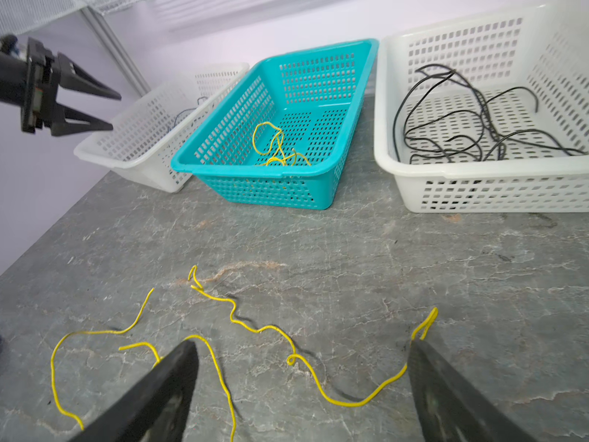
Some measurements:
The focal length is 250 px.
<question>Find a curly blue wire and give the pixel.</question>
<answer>Can't see any curly blue wire</answer>
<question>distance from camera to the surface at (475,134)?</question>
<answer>36.5 cm</answer>
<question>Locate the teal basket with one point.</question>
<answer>(250,168)</answer>
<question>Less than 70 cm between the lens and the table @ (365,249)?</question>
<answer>Yes</answer>
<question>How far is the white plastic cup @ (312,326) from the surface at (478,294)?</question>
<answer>Not in the image</answer>
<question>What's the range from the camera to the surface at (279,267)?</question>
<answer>33.2 cm</answer>
